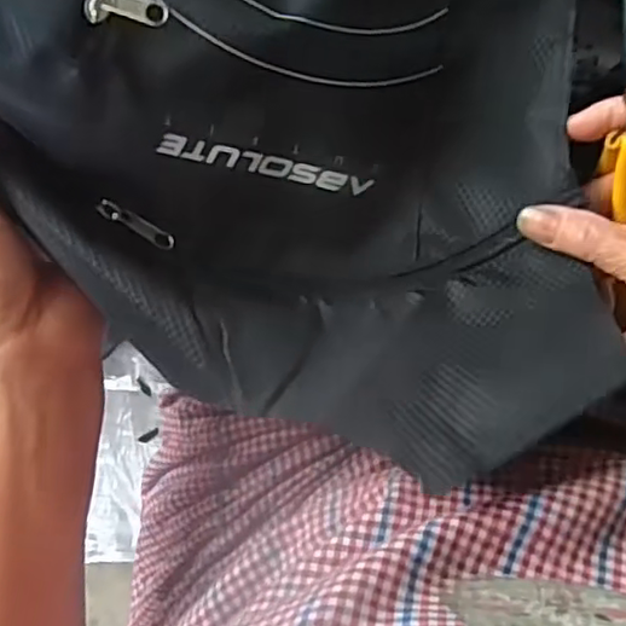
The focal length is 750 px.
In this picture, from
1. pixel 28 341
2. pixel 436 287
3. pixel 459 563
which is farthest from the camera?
pixel 436 287

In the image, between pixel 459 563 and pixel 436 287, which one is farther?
pixel 436 287

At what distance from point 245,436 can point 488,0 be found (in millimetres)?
227

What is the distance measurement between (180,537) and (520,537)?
0.18 meters

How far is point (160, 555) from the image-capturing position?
0.38 m

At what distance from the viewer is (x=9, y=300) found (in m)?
0.29

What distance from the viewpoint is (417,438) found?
0.27 m

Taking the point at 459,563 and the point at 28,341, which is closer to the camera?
the point at 459,563

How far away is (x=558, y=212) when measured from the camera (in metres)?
0.31

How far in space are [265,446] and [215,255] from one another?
92 mm

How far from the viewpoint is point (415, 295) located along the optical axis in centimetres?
32.5

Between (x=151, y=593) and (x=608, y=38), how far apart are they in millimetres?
572

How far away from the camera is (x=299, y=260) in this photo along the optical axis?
1.120ft

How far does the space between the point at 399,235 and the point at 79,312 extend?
0.14 m

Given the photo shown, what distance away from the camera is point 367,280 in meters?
0.34

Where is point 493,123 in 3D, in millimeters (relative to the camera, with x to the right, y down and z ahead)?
(83, -86, 342)

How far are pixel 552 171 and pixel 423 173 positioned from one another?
5.8cm

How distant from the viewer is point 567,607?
0.715 feet

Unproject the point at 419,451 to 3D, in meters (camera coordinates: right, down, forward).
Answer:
(0.038, 0.048, 0.261)

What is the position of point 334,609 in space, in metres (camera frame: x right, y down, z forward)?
(0.006, 0.086, 0.217)

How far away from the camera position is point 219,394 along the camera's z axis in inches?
11.79

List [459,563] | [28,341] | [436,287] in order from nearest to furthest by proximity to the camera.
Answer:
[459,563]
[28,341]
[436,287]
